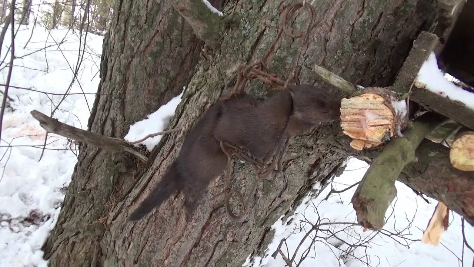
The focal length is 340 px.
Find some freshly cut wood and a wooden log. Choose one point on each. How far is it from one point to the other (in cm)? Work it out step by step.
Freshly cut wood: at (372, 117), depth ≈ 79.9 cm
Wooden log: at (389, 172), depth ≈ 74.0 cm
Difference across the image ≈ 12.3 cm
Depth difference = 79.9 - 74.0 = 5.9 cm
Distance = √(difference across the image² + depth difference²) = √(12.3² + 5.9²) = 13.6 cm
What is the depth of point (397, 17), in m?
1.00
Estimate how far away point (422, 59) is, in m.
0.81
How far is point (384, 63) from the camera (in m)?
1.06
